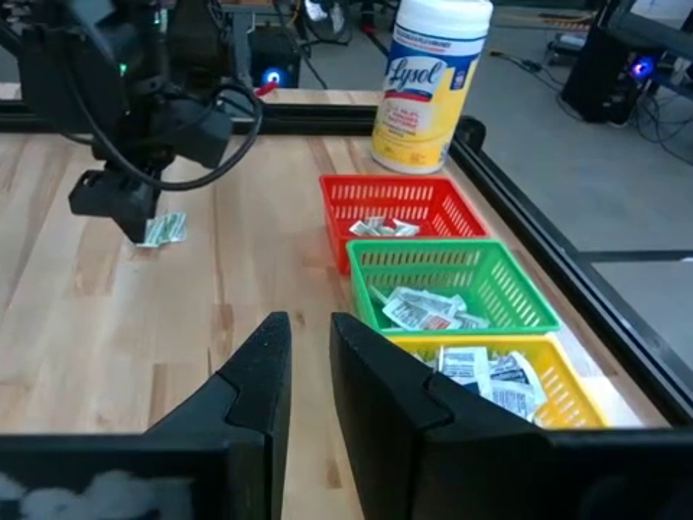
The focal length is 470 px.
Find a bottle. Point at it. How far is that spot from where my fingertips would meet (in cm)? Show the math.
Where the fingertips would meet: at (323, 341), depth ≈ 10.9 cm
Bottle: at (441, 28), depth ≈ 52.7 cm
Forward = object depth - fingertip depth = 52.7 - 10.9 = 41.8 cm
Right of the fingertips ≈ 17.4 cm
Down from the fingertips ≈ -28.1 cm
Straight-line distance = √(forward² + right² + down²) = √(41.8² + 17.4² + (-28.1)²) = 53.3 cm
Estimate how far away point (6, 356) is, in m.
0.373
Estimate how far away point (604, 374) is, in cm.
40.5
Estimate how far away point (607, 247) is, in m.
2.113
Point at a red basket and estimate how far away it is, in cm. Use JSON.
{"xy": [420, 201], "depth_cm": 54.1}
